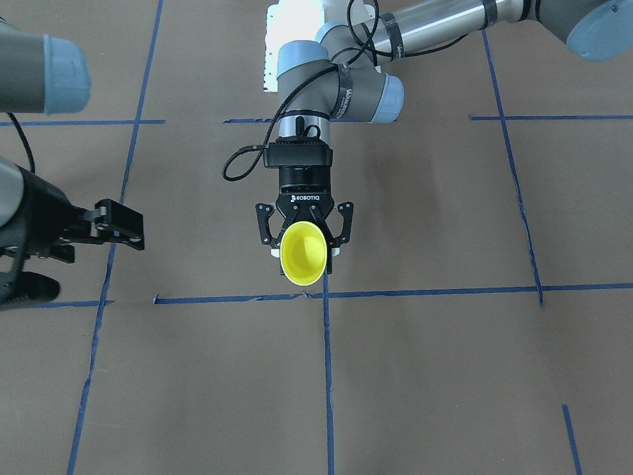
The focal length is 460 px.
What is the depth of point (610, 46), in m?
0.711
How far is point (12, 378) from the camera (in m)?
0.753
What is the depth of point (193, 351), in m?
0.783
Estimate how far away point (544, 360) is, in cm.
80.6
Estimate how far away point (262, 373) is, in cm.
77.5
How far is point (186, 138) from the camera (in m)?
0.962
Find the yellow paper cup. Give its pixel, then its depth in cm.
(302, 253), 63.3 cm
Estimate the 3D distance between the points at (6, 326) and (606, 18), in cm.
108.5
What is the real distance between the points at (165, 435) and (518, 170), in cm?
83.2
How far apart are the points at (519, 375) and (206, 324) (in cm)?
55.5
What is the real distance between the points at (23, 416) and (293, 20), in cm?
89.6
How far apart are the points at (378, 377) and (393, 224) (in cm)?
29.2
